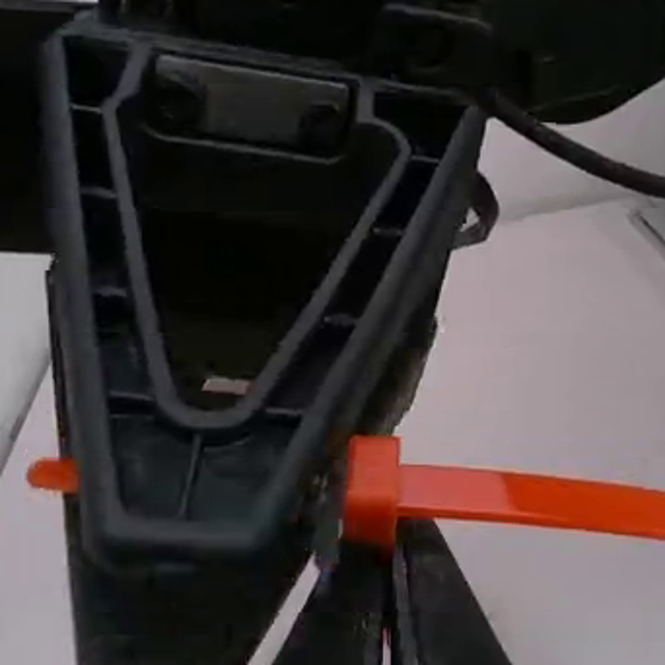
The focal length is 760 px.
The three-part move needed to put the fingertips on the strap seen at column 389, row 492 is 0 millimetres left, 17 millimetres up and 8 millimetres back.
